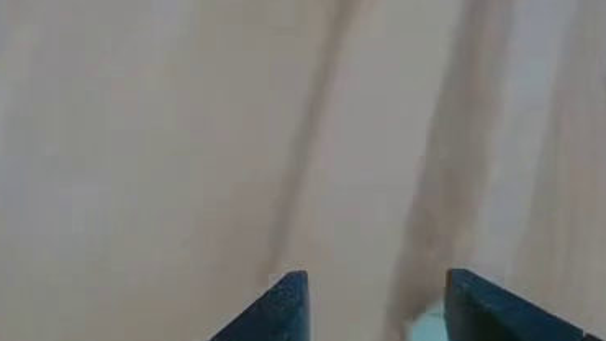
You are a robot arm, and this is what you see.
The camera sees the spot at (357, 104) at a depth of 20.5 centimetres.
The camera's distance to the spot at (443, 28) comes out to 21.5 centimetres.
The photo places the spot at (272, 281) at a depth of 19.1 centimetres.
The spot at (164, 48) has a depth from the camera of 19.5 centimetres.
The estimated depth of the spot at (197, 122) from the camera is 19.3 centimetres.
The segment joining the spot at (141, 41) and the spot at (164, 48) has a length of 0.8 centimetres.
